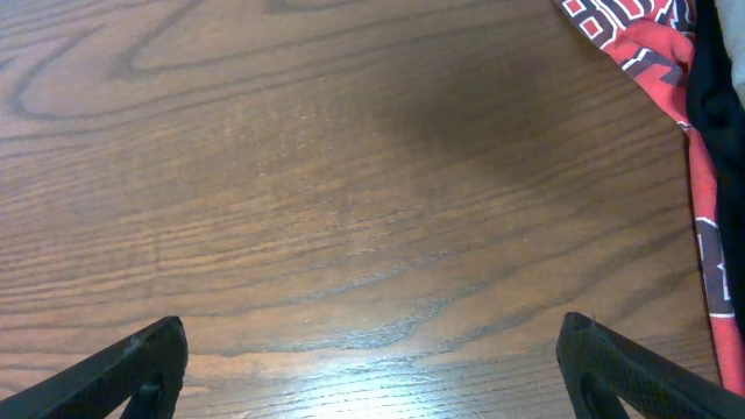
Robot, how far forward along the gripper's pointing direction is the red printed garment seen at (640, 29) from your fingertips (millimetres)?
The red printed garment seen at (640, 29) lies ahead of the gripper tips, along the gripper axis, by 147 mm.
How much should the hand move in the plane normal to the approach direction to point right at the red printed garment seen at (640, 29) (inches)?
The in-plane displacement from the gripper axis to the red printed garment seen at (640, 29) amounts to 5.6 in right and 2.9 in up.
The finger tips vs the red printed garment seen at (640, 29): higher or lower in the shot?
In the shot, the finger tips appear lower than the red printed garment seen at (640, 29).
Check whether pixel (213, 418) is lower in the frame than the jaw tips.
Yes.
